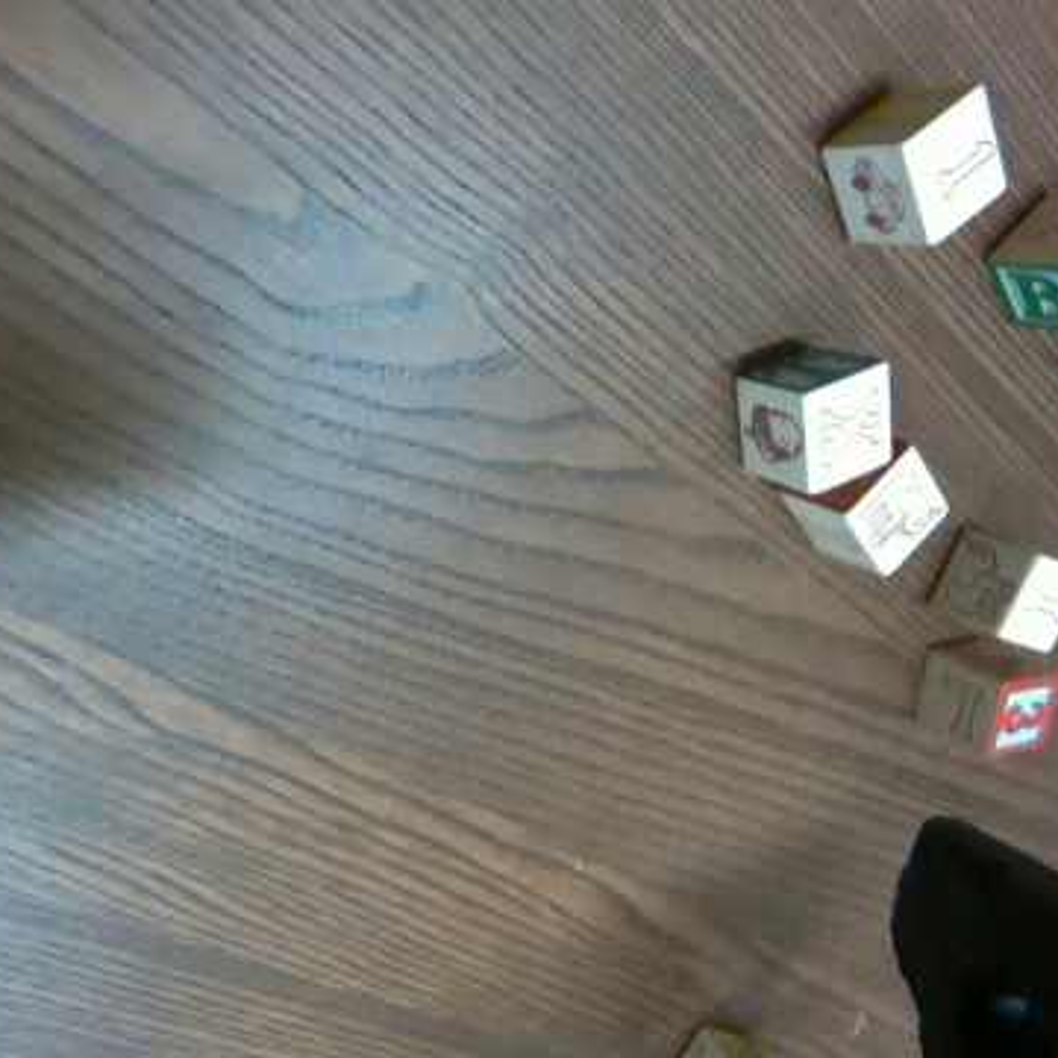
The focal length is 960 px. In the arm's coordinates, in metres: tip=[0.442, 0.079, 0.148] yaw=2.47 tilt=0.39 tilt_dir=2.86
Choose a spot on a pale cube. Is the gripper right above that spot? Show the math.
Pale cube: at (909, 160)
Going straight down, the gripper lands at: (161, 486)
Offset right in the image ≈ 0.188 m
Offset up in the image ≈ 0.079 m
Image right, in the arm's axes = (cos(yaw), sin(yaw)) = (cos(2.47), sin(2.47)) = (-0.783, 0.622)
Image up, in the arm's axes = (-sin(yaw), cos(yaw)) = (-0.622, -0.783)
Move = offset right × image right + offset up × image up = 0.188 × (-0.783, 0.622) + 0.079 × (-0.622, -0.783) = (-0.196, 0.055) m
New position = tip + move = (0.442, 0.079) + (-0.196, 0.055) = (0.246, 0.134) m
Distance to move = √((-0.196)² + 0.055²) = 0.204 m
Lined up (within 0.02 m)? 0.204 ≥ 0.02, so no
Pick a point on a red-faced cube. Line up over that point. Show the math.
Red-faced cube: at (988, 686)
Going straight down, the gripper lands at: (161, 486)
Offset right in the image ≈ 0.273 m
Offset up in the image ≈ -0.088 m
Image right, in the arm's axes = (cos(yaw), sin(yaw)) = (cos(2.47), sin(2.47)) = (-0.783, 0.622)
Image up, in the arm's axes = (-sin(yaw), cos(yaw)) = (-0.622, -0.783)
Move = offset right × image right + offset up × image up = 0.273 × (-0.783, 0.622) + (-0.088) × (-0.622, -0.783) = (-0.159, 0.239) m
New position = tip + move = (0.442, 0.079) + (-0.159, 0.239) = (0.283, 0.318) m
Distance to move = √((-0.159)² + 0.239²) = 0.287 m
Lined up before moving (within 0.02 m)? 0.287 ≥ 0.02, so no
